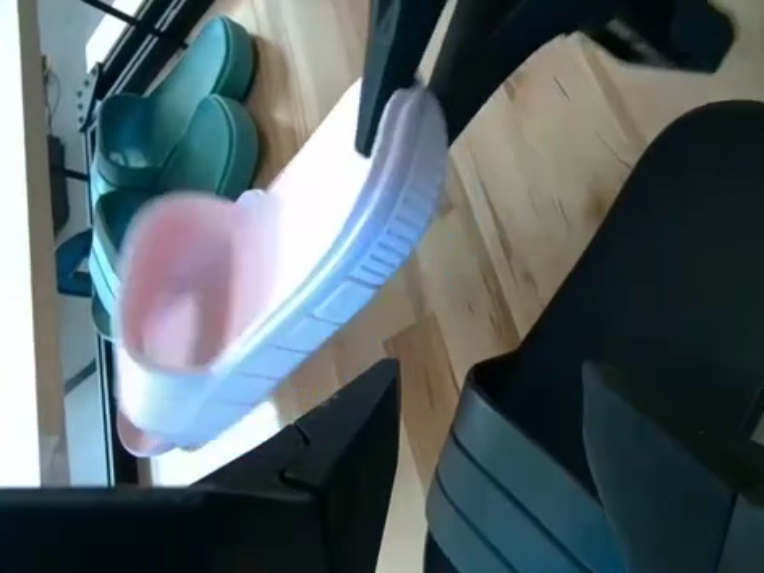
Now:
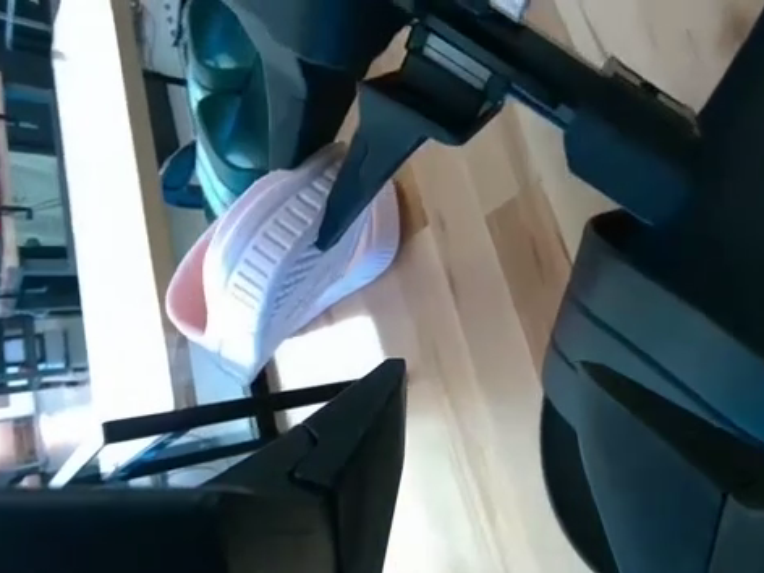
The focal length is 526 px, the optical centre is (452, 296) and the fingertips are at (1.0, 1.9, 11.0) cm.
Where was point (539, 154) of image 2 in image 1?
[435, 291]
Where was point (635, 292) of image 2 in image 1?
[507, 441]
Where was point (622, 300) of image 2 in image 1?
[495, 446]
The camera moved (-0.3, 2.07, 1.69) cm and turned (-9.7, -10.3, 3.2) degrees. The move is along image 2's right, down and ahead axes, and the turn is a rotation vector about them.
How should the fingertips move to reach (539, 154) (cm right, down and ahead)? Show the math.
In image 1: (435, 291)
Lens distortion: small
With the camera's turn undone = (435, 291) rotated by (9.7, 10.3, -3.2) degrees = (528, 199)
Parallax in y = 199 - 154 = 45 px
Pixels from centre = 199 - 296 = -97 px
Depth = (focal length * move down - pixels from centre * move ahead) / parallax = (526 * 2.07 - (-97) * 1.69) / 45 = (1088.82 - (-163.93)) / 45 = 1252.75 / 45 = 27.8 cm
Right of the camera = (x - centre x) * depth / focal length = (539 - 452) * 27.8 / 526 = 4.6 cm
Down from the camera = (y - centre y) * depth / focal length = (154 - 296) * 27.8 / 526 = -7.5 cm
From the fingertips = (right, down, depth) - fingertips = (4.6, -7.5, 27.8) - (1.0, 1.9, 11.0) = (3.6, -9.4, 16.8) cm
Would closing now pinch that exact spot? no
